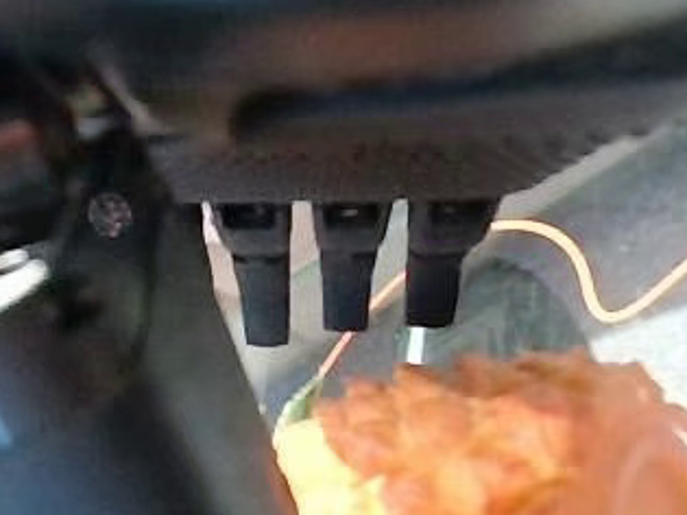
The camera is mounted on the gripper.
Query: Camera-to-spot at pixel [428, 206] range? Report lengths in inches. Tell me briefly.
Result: About 4.5 inches from the camera.
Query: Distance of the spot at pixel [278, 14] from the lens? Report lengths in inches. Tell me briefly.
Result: About 1.8 inches.
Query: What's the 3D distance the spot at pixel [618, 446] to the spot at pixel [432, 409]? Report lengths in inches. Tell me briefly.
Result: roughly 1.4 inches
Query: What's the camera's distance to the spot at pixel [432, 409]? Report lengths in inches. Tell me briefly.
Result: I'd estimate 5.4 inches.
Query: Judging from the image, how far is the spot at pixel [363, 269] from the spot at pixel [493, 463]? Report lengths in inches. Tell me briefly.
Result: roughly 1.8 inches
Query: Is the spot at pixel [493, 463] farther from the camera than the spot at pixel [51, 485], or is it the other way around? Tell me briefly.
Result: The spot at pixel [493, 463] is more distant.
